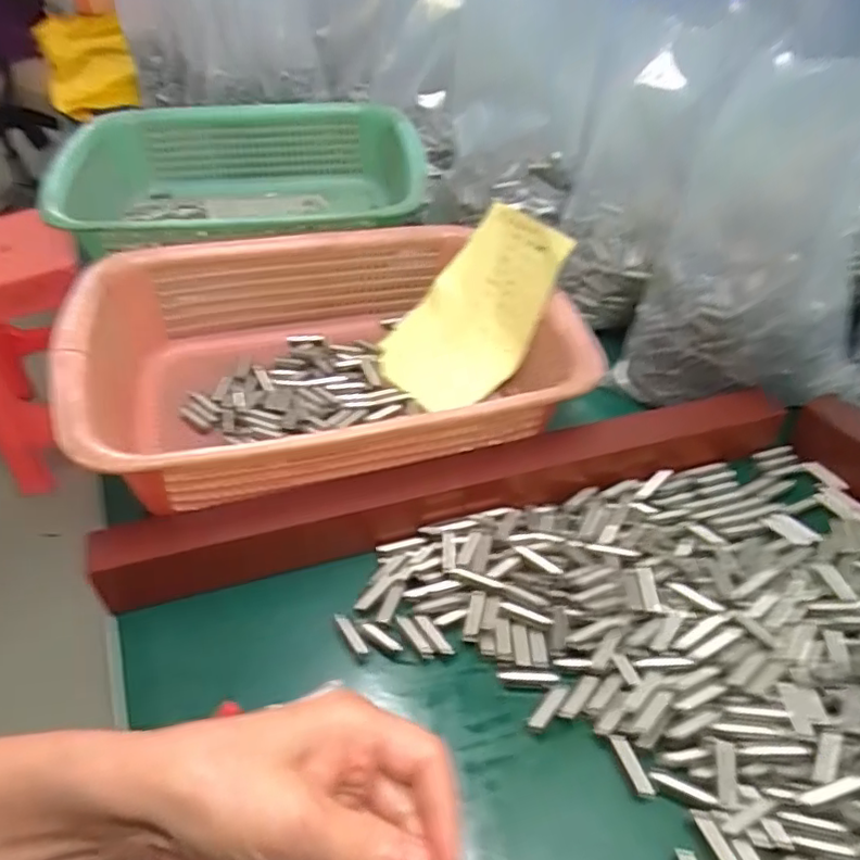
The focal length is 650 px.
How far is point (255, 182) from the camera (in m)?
0.516
